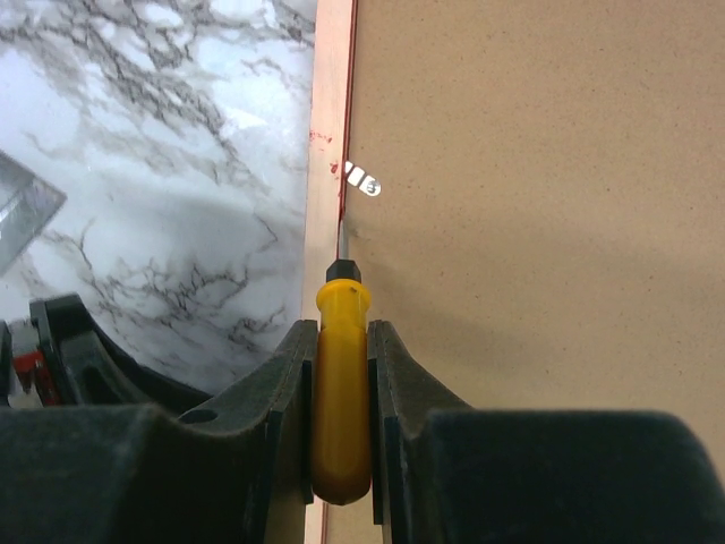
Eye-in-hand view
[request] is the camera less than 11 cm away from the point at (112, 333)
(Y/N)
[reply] N.
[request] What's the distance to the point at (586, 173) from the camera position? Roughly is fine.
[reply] 19 cm.
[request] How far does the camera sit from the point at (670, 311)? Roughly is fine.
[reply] 20 cm.
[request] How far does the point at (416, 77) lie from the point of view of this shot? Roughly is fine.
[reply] 20 cm.
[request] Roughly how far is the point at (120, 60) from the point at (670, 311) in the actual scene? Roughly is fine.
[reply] 29 cm.
